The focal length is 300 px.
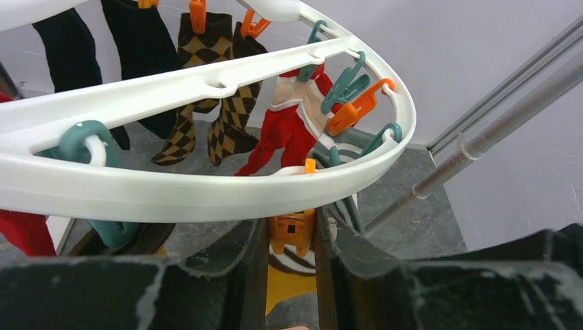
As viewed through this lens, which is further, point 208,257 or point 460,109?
point 460,109

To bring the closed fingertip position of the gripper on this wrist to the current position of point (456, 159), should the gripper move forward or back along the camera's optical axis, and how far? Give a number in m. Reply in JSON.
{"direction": "forward", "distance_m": 0.196}

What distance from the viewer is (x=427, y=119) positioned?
0.795 metres

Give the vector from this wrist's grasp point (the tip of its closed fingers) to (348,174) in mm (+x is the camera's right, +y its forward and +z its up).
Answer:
(25, -19, 15)

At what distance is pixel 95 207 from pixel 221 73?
8.9cm

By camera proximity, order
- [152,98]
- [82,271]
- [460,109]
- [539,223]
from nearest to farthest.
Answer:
[82,271] < [152,98] < [539,223] < [460,109]

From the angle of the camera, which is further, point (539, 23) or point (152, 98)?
point (539, 23)

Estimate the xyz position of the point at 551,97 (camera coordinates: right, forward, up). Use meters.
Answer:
(0.228, 0.262, 0.061)

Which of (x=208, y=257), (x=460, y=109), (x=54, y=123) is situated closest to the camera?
(x=208, y=257)

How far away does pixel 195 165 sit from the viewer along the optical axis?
0.613 m

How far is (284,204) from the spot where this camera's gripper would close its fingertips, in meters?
0.034

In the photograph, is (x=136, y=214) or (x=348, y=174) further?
(x=348, y=174)

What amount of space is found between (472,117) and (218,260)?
86.5 cm

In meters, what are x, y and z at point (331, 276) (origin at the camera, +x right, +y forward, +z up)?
(0.009, 0.078, -0.029)

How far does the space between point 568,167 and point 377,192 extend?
1.226 ft

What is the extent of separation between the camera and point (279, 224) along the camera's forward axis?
13.4 centimetres

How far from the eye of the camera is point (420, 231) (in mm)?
710

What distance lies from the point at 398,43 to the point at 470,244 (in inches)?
20.52

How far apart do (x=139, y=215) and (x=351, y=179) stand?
8.4 cm

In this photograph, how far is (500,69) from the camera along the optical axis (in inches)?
26.12

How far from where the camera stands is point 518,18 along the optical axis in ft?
1.860

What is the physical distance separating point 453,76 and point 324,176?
68.6 cm

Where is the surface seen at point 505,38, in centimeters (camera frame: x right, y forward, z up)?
(42.9, 60.2, 26.1)

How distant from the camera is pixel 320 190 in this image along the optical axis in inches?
4.80

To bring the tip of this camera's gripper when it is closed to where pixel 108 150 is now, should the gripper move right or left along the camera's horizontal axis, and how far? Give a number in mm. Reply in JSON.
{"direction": "left", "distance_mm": 64}

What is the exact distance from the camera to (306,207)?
4.82 inches

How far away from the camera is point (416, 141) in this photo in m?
0.871
